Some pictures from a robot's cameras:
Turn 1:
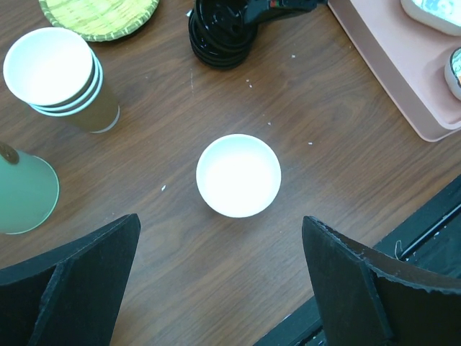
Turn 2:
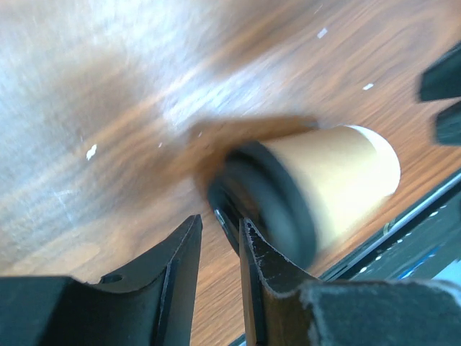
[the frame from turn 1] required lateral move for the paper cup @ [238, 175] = right
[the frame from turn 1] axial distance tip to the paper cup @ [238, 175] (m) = 0.120
